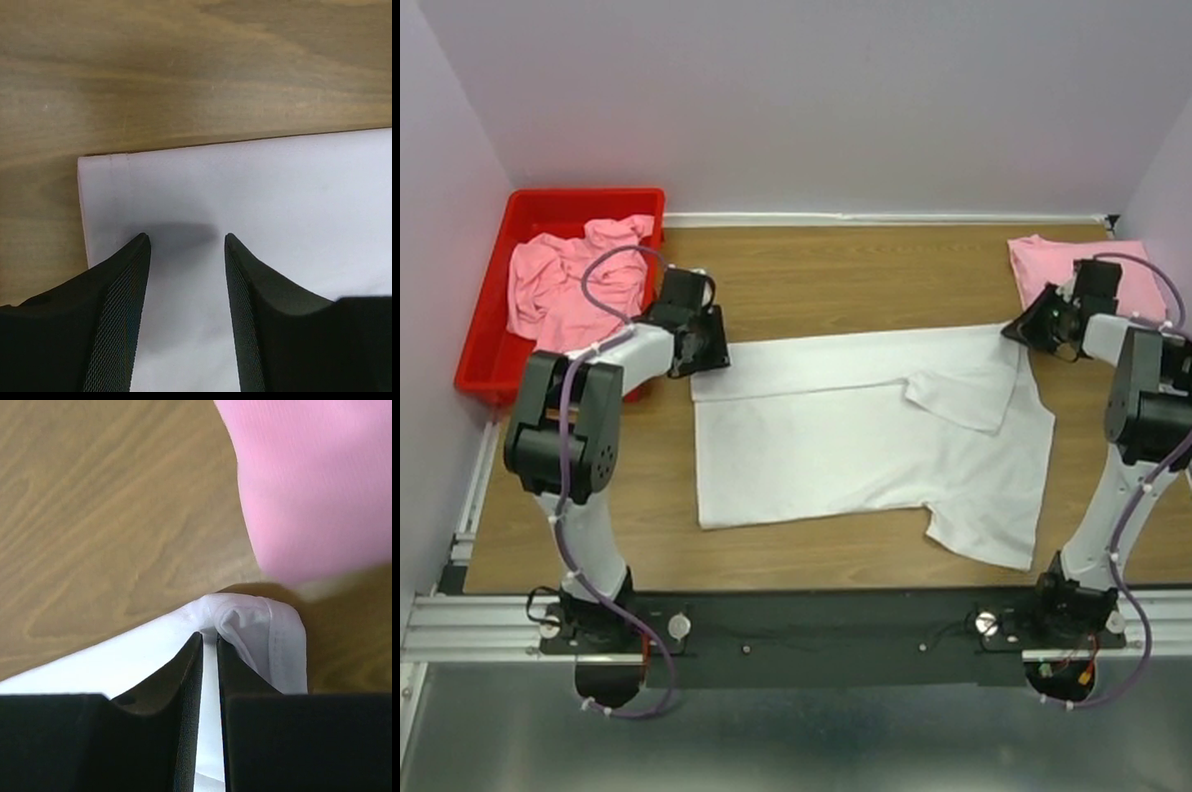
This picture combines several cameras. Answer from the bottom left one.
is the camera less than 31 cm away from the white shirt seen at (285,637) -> Yes
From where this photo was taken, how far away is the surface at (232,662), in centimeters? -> Close to 10.5 cm.
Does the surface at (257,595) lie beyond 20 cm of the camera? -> No
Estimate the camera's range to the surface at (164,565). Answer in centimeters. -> I'd estimate 16.6 cm.
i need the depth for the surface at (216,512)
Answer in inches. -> About 5.5 in.
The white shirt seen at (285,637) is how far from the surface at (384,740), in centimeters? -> It comes to 10.0 cm.
